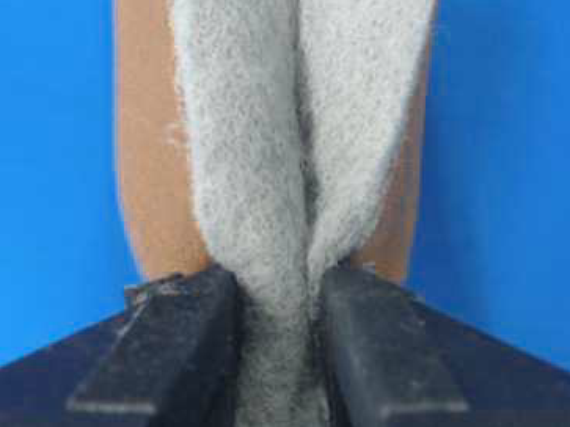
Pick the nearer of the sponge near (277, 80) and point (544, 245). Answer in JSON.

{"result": "sponge near (277, 80)"}

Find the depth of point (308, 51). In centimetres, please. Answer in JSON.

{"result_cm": 15.7}

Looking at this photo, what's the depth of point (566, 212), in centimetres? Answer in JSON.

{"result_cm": 20.1}

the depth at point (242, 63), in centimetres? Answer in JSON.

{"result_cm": 14.7}

